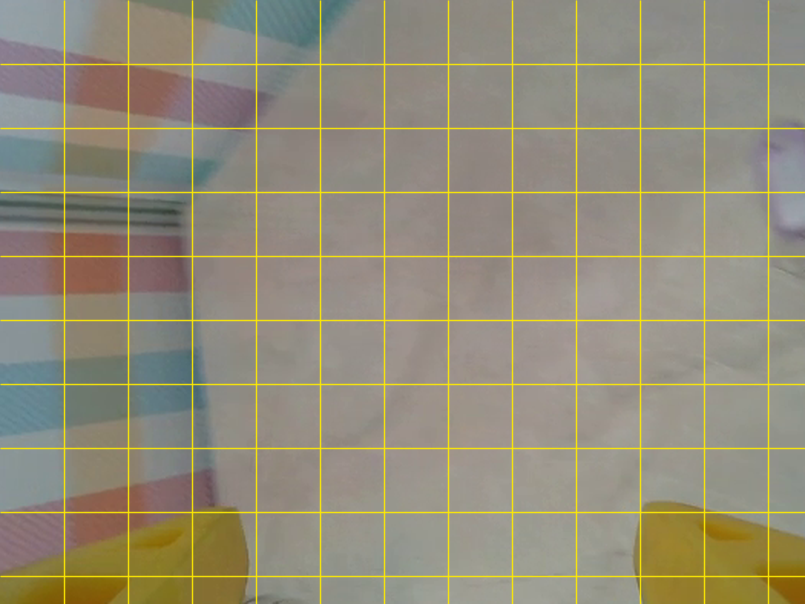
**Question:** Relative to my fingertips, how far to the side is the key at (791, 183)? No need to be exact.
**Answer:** right 14 centimetres

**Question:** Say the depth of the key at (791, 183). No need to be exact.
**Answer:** about 24 centimetres

